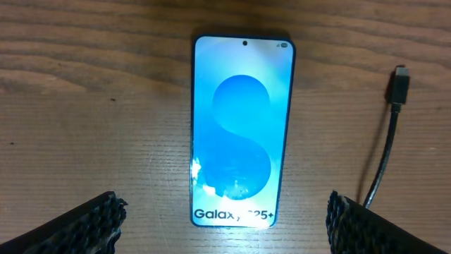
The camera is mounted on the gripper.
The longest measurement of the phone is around 153 millimetres.
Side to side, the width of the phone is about 74 millimetres.
